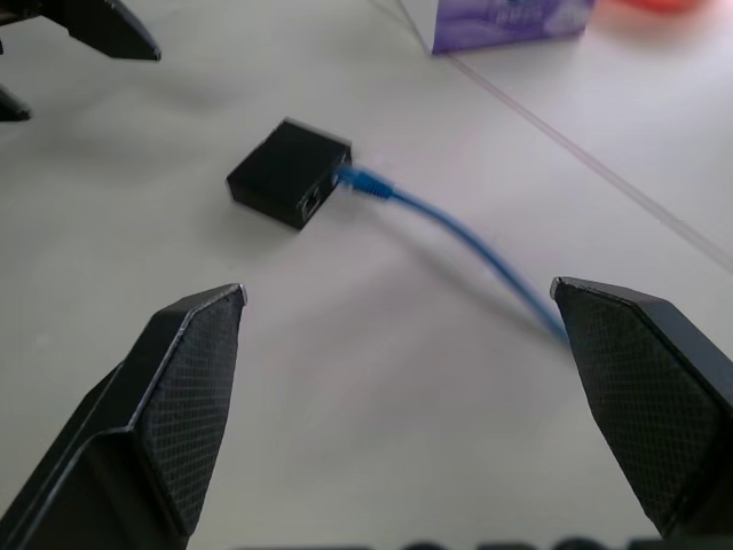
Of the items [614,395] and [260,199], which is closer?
[614,395]

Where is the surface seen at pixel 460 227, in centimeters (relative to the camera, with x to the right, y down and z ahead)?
(5.1, -2.4, 23.1)

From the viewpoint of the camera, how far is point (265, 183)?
0.23m

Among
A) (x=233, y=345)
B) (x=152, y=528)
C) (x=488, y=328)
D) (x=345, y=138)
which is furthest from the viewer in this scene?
(x=345, y=138)

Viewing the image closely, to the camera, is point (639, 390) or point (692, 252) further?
point (692, 252)

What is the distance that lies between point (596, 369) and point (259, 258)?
173 mm

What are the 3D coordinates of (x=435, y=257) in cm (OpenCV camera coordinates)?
(3.7, -0.9, 22.3)

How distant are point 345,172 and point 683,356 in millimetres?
200

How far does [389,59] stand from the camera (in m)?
0.32

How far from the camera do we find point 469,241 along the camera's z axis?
0.23 meters

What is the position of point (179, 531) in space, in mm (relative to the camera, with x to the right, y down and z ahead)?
(-27, 38, 66)

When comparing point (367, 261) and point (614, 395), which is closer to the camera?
point (614, 395)

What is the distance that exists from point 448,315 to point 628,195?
0.428 ft

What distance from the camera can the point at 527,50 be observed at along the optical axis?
1.060 feet

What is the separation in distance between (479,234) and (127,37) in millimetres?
204

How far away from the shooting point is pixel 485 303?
0.21 m

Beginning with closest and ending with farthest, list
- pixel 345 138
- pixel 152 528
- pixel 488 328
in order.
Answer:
pixel 152 528 → pixel 488 328 → pixel 345 138

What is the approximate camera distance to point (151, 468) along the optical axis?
59 millimetres

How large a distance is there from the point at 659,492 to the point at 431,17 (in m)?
0.32

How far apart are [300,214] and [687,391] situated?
0.625 feet

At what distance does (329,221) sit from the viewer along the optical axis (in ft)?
0.79

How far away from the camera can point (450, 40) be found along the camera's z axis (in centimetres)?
31.7

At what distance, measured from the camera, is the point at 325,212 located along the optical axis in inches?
9.55
